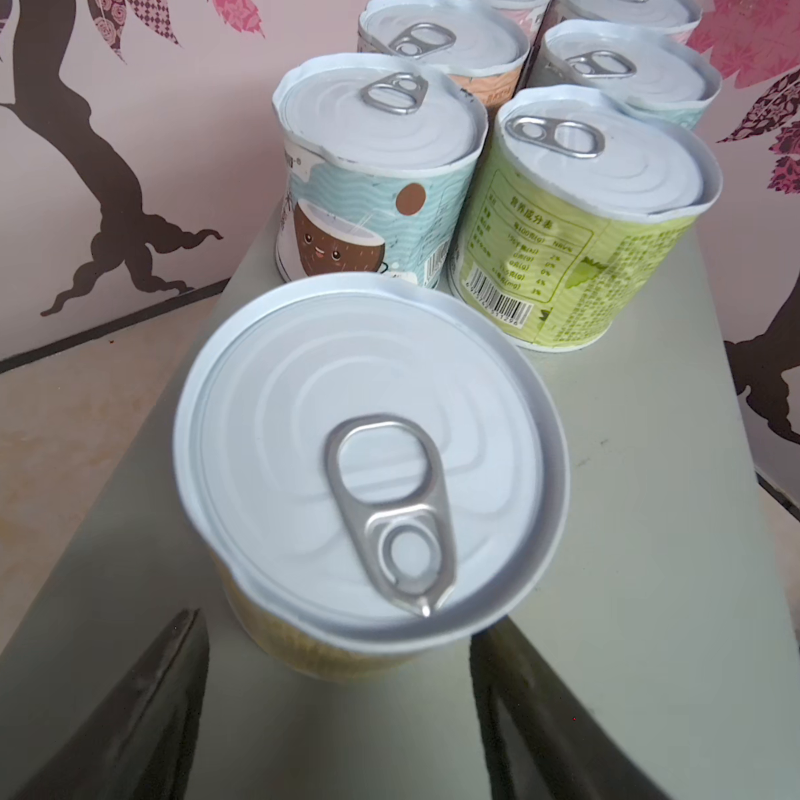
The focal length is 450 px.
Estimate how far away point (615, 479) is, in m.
0.15
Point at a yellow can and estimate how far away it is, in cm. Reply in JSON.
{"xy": [595, 185], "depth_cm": 14.2}
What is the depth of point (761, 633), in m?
0.13
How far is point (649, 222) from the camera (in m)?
0.14
